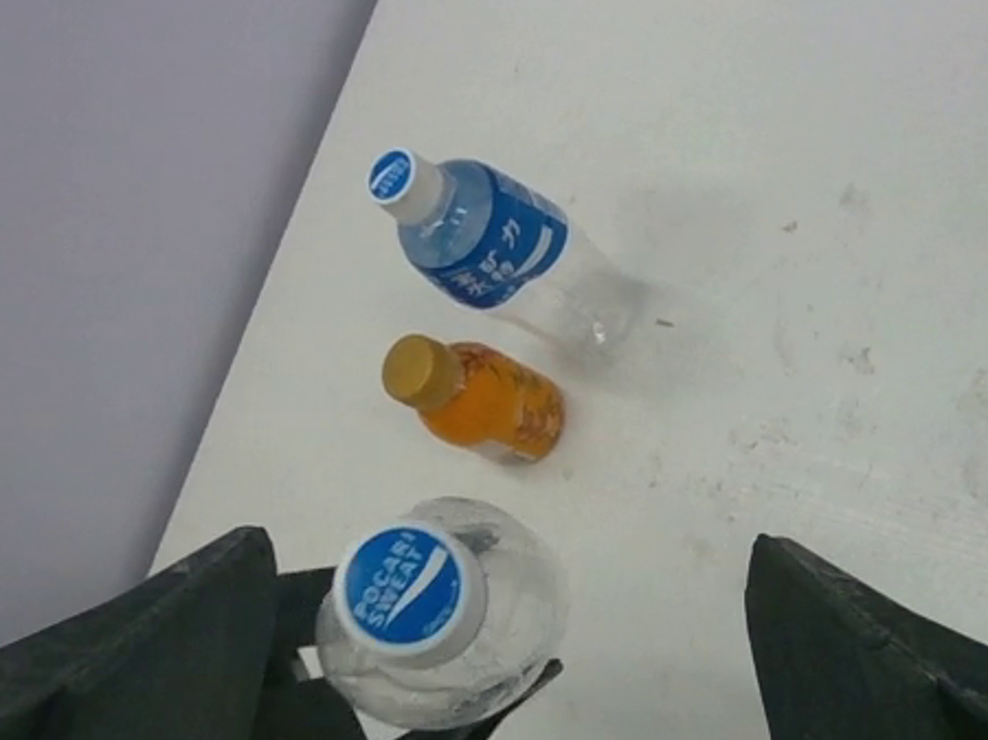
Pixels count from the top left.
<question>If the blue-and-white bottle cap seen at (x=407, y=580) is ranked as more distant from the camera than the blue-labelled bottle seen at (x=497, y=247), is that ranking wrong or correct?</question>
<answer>wrong</answer>
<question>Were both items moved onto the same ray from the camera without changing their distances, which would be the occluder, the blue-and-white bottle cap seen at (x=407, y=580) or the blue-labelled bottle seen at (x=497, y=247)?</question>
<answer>the blue-and-white bottle cap</answer>
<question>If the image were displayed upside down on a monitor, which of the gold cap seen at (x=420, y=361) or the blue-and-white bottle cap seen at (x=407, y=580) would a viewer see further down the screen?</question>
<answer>the gold cap</answer>
